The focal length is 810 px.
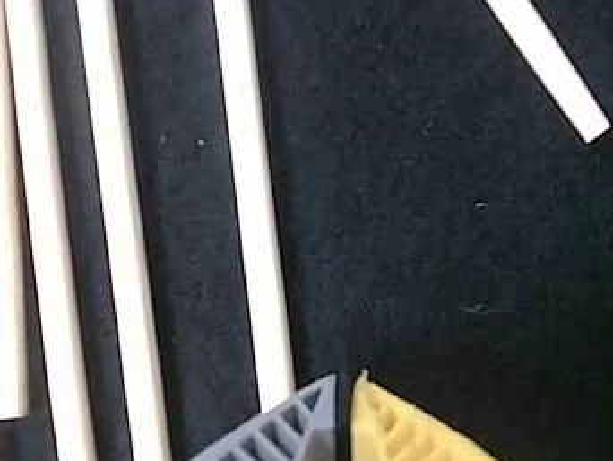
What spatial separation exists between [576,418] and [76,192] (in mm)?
97

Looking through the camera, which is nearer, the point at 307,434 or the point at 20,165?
the point at 307,434

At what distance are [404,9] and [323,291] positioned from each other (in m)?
0.051

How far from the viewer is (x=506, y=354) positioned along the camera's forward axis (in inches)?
5.36

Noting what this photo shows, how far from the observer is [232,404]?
0.144 m

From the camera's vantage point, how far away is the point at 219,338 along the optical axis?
14.6 cm

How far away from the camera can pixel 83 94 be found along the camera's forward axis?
154 millimetres

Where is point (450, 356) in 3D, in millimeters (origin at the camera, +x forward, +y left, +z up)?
(138, -25, -22)

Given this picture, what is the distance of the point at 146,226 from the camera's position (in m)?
0.150

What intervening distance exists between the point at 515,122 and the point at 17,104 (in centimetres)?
9.0

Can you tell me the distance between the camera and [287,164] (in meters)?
0.146

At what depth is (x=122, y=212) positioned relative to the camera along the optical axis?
5.88 inches

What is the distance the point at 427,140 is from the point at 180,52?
4.7 cm

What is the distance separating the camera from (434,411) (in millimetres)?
138

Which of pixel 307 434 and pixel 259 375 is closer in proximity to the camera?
pixel 307 434

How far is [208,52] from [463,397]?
76 mm

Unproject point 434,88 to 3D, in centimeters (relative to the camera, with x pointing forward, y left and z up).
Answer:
(14.3, -2.2, 2.5)

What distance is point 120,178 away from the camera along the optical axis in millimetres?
150

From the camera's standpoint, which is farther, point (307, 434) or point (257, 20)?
point (257, 20)

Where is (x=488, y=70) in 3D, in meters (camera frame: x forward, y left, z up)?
(0.141, -0.032, 0.028)
